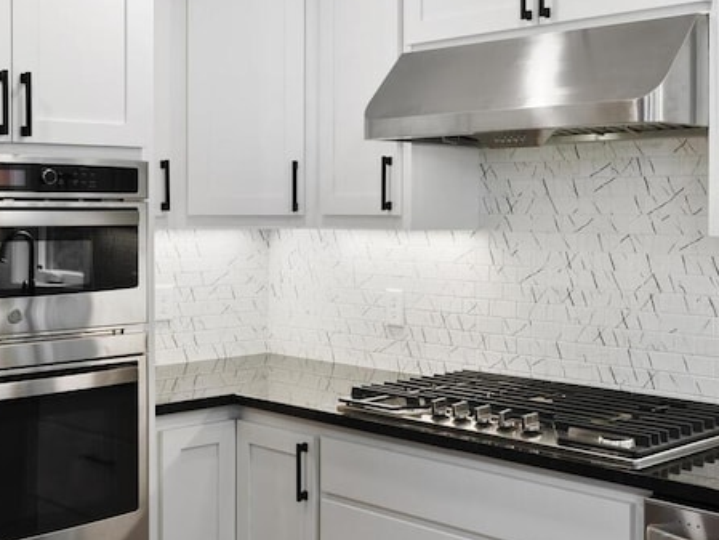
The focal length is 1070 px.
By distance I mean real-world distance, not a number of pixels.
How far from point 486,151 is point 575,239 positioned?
45 cm

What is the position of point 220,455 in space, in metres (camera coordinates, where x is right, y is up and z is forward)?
(-0.43, -0.57, 3.33)

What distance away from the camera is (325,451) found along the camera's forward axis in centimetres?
305

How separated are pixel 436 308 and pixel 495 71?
977 mm

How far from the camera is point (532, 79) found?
278 cm

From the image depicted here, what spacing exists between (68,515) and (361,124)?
4.84ft

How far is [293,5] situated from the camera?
3.54 meters

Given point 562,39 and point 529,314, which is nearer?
point 562,39

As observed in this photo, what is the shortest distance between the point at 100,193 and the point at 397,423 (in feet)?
3.23

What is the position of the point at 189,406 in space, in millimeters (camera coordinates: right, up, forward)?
(-505, -404, 3197)

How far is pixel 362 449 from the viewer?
294cm

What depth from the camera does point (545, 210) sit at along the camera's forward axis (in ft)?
10.7

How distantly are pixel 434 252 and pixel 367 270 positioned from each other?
0.32 m

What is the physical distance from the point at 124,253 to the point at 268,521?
96 cm

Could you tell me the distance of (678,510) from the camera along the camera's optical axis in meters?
2.24

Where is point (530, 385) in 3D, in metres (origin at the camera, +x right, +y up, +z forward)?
(0.51, -0.34, 3.17)

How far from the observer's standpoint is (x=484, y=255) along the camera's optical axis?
344cm

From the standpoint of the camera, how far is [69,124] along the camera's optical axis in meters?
2.75

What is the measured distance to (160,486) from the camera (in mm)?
3198
